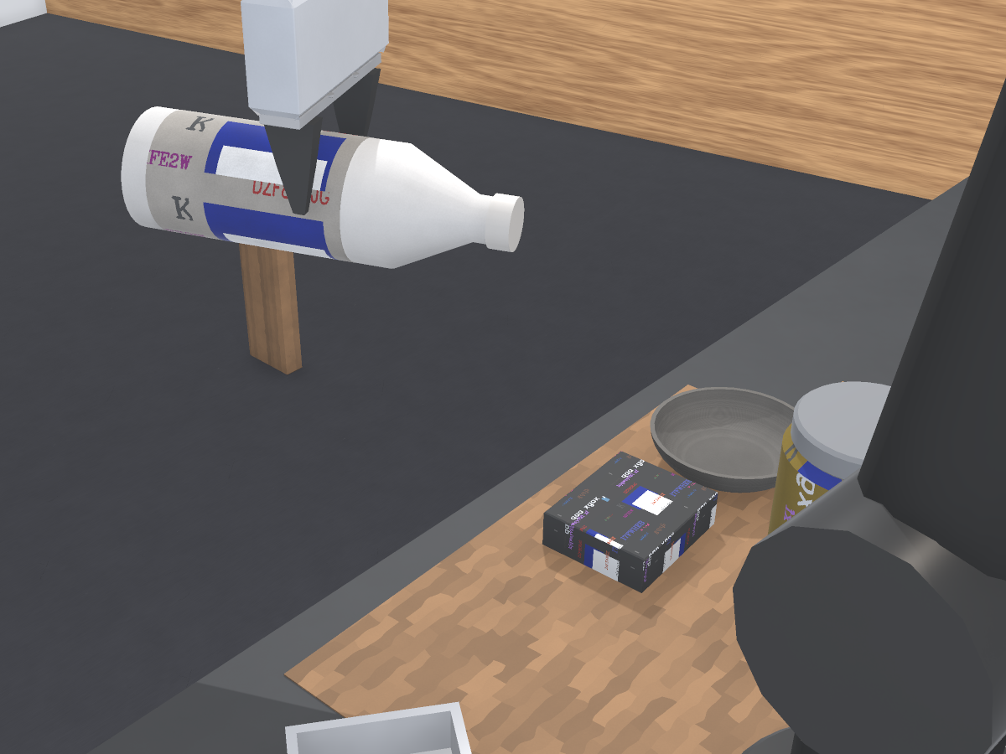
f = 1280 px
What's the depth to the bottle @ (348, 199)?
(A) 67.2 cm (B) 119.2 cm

A

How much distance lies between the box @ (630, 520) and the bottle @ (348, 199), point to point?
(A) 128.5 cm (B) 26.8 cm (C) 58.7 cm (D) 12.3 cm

B

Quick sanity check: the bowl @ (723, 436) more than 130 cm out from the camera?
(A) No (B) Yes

A

